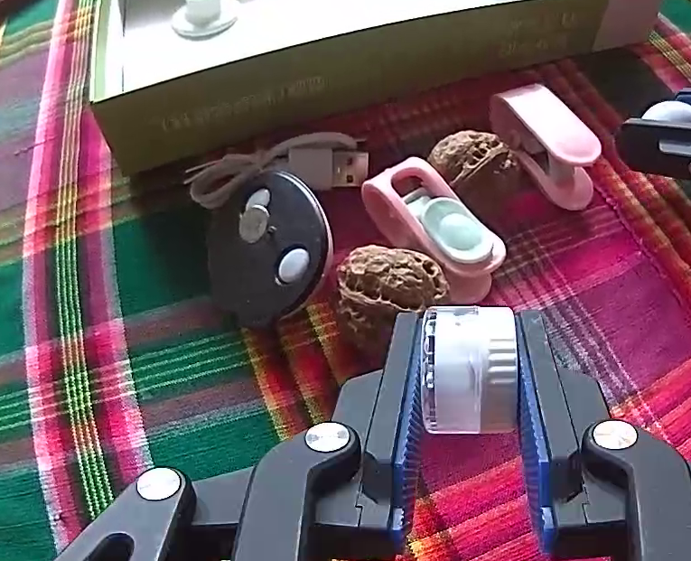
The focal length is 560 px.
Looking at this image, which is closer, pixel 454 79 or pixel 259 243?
pixel 259 243

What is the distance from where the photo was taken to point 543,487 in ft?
0.235

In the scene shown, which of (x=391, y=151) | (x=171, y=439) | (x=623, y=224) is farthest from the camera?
(x=391, y=151)

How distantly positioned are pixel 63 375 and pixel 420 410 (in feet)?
0.386

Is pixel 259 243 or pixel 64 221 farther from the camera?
pixel 64 221

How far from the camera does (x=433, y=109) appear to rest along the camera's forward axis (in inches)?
7.87

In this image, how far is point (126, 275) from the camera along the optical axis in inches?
6.83

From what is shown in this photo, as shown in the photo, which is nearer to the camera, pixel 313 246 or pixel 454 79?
pixel 313 246

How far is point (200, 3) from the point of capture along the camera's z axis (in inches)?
8.85

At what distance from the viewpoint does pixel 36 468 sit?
0.142 meters

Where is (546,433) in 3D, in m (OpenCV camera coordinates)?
(0.029, 0.024, 0.078)

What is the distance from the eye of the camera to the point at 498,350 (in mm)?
102

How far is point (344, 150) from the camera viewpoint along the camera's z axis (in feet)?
0.582

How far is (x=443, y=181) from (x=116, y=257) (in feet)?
0.362

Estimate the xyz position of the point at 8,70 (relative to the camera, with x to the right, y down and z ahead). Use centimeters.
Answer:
(-18.3, -9.7, 23.9)

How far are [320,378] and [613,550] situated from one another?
98 millimetres

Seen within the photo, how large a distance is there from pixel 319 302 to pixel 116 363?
0.066 m

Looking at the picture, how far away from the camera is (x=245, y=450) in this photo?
143 mm

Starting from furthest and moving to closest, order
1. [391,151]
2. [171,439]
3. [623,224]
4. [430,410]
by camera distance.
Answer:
[391,151] → [623,224] → [171,439] → [430,410]

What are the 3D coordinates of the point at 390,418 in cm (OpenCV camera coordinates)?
(0.6, 2.2, 8.6)

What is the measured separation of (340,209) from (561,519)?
13.1cm

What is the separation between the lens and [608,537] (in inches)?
2.51

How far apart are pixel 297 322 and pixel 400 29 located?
0.102m
